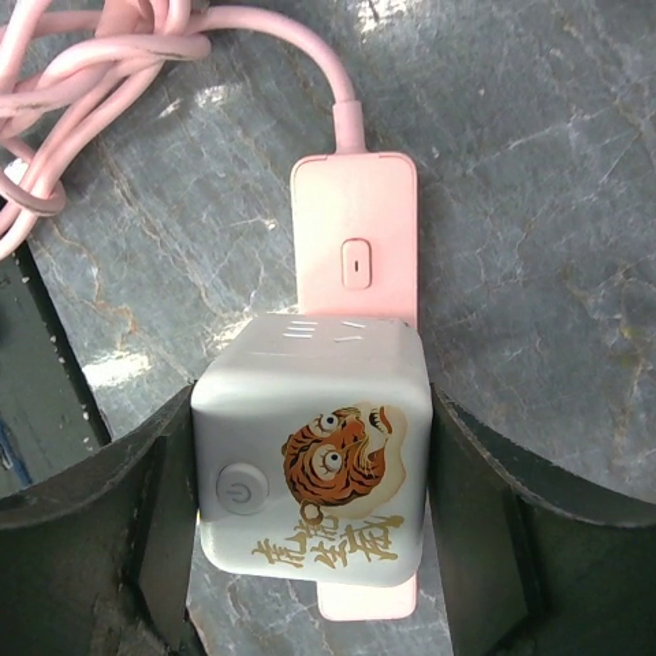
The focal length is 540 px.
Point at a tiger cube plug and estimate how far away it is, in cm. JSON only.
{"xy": [312, 410], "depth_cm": 12.1}
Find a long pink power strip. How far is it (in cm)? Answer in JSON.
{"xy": [354, 197], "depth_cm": 18.8}
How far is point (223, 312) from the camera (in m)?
0.246
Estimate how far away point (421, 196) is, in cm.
20.9
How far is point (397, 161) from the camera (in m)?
0.181
